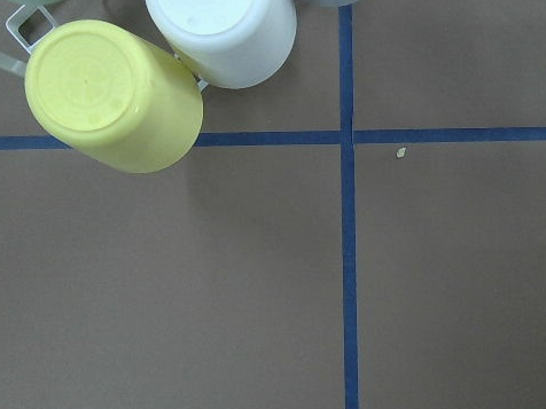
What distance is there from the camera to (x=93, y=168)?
40.2cm

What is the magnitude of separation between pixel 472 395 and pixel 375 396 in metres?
0.070

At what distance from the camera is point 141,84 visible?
0.241 m

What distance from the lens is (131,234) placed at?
0.400 metres

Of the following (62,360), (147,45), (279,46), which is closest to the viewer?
(147,45)

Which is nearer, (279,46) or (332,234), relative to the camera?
(279,46)

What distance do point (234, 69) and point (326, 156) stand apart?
5.16 inches

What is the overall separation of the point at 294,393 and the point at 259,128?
0.643 feet

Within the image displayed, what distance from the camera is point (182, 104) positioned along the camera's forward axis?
283 mm

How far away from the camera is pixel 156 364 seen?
15.71 inches

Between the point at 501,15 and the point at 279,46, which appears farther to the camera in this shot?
the point at 501,15

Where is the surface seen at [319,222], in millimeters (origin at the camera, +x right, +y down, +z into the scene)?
(34, 13, 389)

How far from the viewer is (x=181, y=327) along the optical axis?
0.397 metres

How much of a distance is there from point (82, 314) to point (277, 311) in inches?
5.67

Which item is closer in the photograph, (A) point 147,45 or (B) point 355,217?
(A) point 147,45

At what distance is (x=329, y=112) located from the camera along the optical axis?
1.273ft

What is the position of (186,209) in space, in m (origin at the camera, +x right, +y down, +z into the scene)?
(-0.063, 0.003, 0.397)

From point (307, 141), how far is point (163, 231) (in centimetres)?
12.5

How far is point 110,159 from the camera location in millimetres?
275

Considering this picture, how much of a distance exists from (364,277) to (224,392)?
0.133 meters

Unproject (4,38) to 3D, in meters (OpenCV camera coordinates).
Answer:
(-0.199, -0.124, 0.406)

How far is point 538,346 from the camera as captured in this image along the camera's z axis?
0.378 metres

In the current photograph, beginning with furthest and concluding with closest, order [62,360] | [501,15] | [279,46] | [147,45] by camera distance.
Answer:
1. [62,360]
2. [501,15]
3. [279,46]
4. [147,45]
